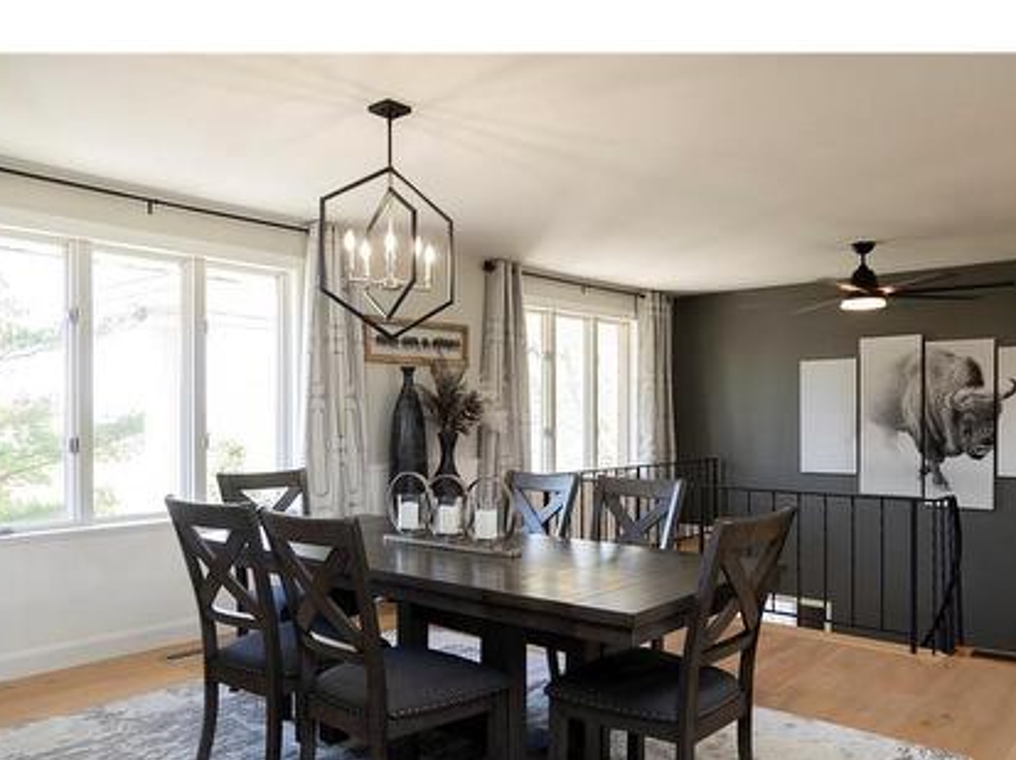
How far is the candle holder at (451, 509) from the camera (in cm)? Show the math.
Edge pixels: (449, 474), (450, 536)
Actual span: about 24.9 cm
Span in the image = sqrt((450 - 449)^2 + (536 - 474)^2) = 62 px
Focal length: about 840 px
Depth = focal length * actual span / span in the image = 840 * 24.9 / 62 = 337.4 cm
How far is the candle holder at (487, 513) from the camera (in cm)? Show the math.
Edge pixels: (490, 476), (490, 541)
Actual span: about 25.0 cm
Span in the image = 541 - 476 = 65 px
Depth = focal length * actual span / span in the image = 840 * 25.0 / 65 = 323.1 cm
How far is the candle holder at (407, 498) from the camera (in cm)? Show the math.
Edge pixels: (410, 471), (410, 533)
Actual span: about 25.2 cm
Span in the image = 533 - 471 = 62 px
Depth = focal length * actual span / span in the image = 840 * 25.2 / 62 = 341.4 cm
